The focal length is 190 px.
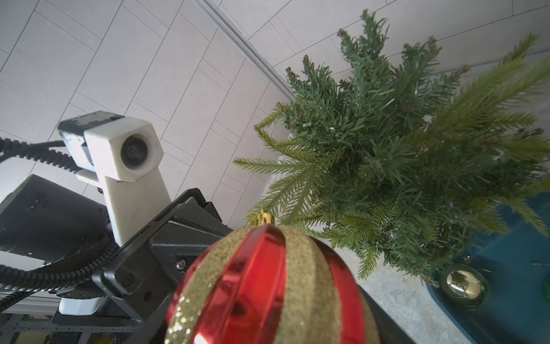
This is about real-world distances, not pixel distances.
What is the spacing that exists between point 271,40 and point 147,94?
445 millimetres

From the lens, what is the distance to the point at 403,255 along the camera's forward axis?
7.83 inches

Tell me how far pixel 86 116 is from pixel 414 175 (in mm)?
270

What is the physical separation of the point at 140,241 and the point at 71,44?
27.47 inches

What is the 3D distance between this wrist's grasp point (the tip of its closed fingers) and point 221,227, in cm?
7.9

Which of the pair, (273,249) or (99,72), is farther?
(99,72)

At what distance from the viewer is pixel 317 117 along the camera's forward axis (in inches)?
6.09

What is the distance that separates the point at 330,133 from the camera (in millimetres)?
172

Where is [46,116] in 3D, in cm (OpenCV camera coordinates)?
(-60.9, -16.9, 53.0)

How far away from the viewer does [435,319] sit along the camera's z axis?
0.328 meters

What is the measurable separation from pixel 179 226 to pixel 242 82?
0.722 m

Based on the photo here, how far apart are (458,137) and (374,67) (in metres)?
0.089

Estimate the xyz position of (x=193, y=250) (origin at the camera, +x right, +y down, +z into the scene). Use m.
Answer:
(-0.056, 0.049, 0.147)

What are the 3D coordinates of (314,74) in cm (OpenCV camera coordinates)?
(5.0, -10.5, 20.2)

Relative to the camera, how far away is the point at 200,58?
674 mm

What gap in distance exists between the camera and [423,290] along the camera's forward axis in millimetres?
353

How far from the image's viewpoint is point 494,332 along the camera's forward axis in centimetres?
27.7

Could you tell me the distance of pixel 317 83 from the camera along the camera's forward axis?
202 mm

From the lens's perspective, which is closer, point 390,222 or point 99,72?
point 390,222

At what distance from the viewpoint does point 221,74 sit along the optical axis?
71.7 centimetres

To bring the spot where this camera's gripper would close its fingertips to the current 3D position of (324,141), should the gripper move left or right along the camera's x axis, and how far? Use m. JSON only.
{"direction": "right", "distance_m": 0.054}

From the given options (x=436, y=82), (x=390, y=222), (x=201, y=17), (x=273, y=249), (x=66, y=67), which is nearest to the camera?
(x=273, y=249)

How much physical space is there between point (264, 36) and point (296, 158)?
0.617 metres

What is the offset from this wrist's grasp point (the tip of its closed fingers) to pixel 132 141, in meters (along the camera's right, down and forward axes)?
(-0.089, -0.075, 0.031)

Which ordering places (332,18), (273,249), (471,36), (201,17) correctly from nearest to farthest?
(273,249) → (471,36) → (332,18) → (201,17)

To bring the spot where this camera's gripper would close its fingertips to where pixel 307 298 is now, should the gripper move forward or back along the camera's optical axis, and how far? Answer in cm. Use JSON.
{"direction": "back", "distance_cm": 3.8}

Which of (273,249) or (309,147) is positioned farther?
(309,147)
